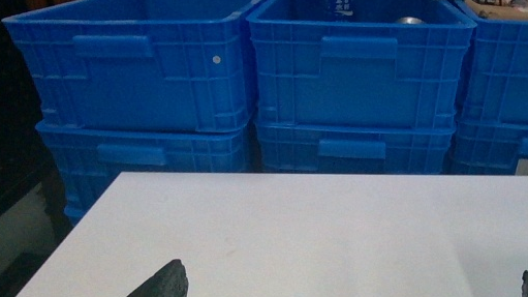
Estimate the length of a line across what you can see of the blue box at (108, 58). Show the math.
True size ≈ 31.4 cm
Edges: (25, 58), (254, 58)
Size in pixels = 254 − 25 = 229 px
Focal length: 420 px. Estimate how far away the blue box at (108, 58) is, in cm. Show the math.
Depth = focal length × true size ÷ size in pixels = 420 × 31.4 ÷ 229 = 57.6 cm
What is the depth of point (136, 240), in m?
0.494
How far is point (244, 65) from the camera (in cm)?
60.8
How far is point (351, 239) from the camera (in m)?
0.500
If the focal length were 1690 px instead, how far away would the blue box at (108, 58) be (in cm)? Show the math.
Depth = focal length × true size ÷ size in pixels = 1690 × 31.4 ÷ 229 = 231.7 cm
